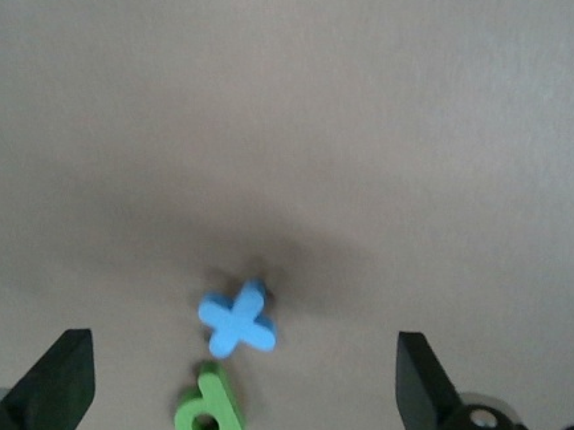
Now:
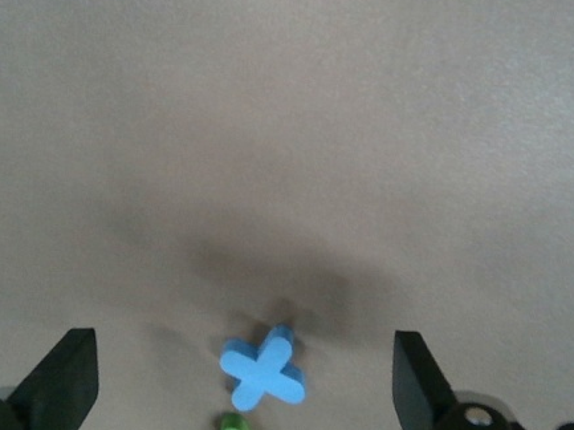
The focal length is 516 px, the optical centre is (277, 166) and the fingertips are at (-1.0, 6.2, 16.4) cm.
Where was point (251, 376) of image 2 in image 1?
[226, 326]
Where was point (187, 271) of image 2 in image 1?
[167, 234]
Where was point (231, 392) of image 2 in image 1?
[208, 340]
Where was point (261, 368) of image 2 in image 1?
[236, 318]
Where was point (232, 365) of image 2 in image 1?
[209, 316]
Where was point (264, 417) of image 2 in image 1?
[238, 363]
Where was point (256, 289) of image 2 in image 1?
[231, 248]
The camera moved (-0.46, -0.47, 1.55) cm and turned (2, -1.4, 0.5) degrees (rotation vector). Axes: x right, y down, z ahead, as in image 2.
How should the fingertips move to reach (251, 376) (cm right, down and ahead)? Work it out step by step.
Same point in image 1: (226, 326)
Lens distortion: small
Corrected for the turn = (226, 326) rotated by (-2, 1.4, -0.5) degrees = (240, 346)
Disparity in y = 346 - 376 = -30 px
Pixels from centre = 346 - 166 = 180 px
Depth = (focal length · move down - pixels from centre · move ahead) / disparity = (516 · (-0.47) - 180 · 1.55) / (-30) = (-242.52 - 279) / (-30) = -521.52 / (-30) = 17.4 cm
Right of the camera = (x - centre x) · depth / focal length = (251 - 277) · 17.4 / 516 = -0.9 cm
Down from the camera = (y - centre y) · depth / focal length = (376 - 166) · 17.4 / 516 = 7.1 cm
Offset = (right, down, depth) - fingertips = (-0.9, 7.1, 17.4) - (-1.0, 6.2, 16.4) = (0.1, 0.9, 1.0) cm
Between the fingers? maybe
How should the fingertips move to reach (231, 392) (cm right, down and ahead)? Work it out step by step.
Same point in image 1: (208, 340)
Lens distortion: small
Corrected for the turn = (208, 340) rotated by (-2, 1.4, -0.5) degrees = (222, 360)
Disparity in y = 360 - 392 = -32 px
Pixels from centre = 360 - 166 = 194 px
Depth = (focal length · move down - pixels from centre · move ahead) / disparity = (516 · (-0.47) - 194 · 1.55) / (-32) = (-242.52 - 300.7) / (-32) = -543.22 / (-32) = 17.0 cm
Right of the camera = (x - centre x) · depth / focal length = (231 - 277) · 17.0 / 516 = -1.5 cm
Down from the camera = (y - centre y) · depth / focal length = (392 - 166) · 17.0 / 516 = 7.4 cm
Offset = (right, down, depth) - fingertips = (-1.5, 7.4, 17.0) - (-1.0, 6.2, 16.4) = (-0.5, 1.2, 0.6) cm
Between the fingers? maybe
